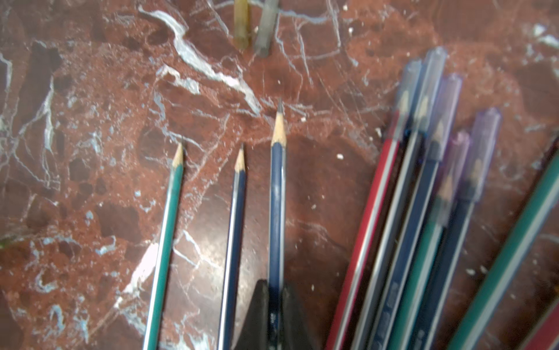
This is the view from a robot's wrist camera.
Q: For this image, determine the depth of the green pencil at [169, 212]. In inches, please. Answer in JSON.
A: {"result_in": 4.7}
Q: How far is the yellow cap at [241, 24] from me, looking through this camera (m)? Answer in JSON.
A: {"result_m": 0.131}
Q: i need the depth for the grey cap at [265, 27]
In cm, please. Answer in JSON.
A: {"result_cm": 13.2}
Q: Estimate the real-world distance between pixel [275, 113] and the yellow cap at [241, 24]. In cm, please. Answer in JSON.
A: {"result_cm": 6.3}
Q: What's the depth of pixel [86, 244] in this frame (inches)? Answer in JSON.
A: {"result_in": 5.1}
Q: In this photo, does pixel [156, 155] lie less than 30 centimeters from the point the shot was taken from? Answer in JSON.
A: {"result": true}
